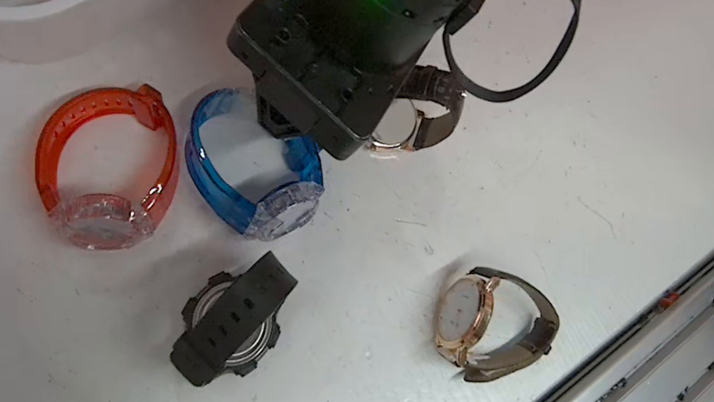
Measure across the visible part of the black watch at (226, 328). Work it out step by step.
True size: about 6.1 cm
Opposite edges: (182, 374), (285, 267)
Size in the image = sqrt((285 - 182)^2 + (374 - 267)^2) = 149 px
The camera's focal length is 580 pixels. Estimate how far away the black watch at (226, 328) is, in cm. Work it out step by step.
Depth = focal length * true size / size in the image = 580 * 6.1 / 149 = 23.7 cm
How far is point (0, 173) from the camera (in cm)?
27.8
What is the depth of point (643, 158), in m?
0.402
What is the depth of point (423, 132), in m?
0.340
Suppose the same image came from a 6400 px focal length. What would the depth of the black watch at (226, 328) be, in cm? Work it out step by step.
Depth = focal length * true size / size in the image = 6400 * 6.1 / 149 = 262.0 cm
